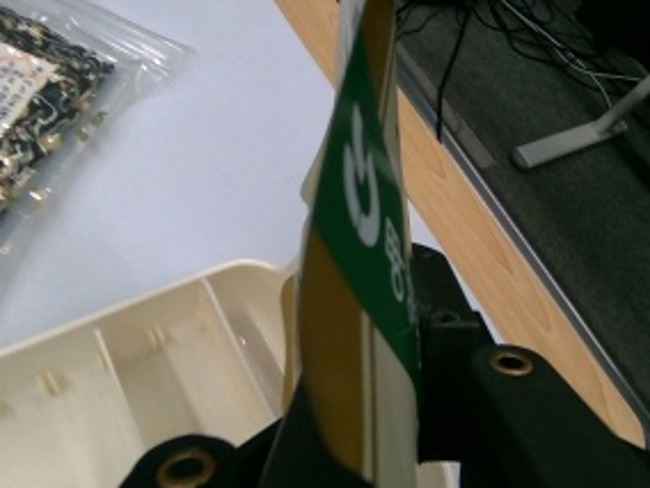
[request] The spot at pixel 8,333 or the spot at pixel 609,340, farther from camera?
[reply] the spot at pixel 609,340
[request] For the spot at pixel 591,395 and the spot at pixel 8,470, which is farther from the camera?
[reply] the spot at pixel 591,395
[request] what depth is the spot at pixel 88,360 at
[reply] ~23.9 cm
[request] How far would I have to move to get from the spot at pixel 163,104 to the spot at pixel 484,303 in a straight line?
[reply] ~25.7 cm
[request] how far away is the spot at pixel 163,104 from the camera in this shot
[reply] ~33.4 cm
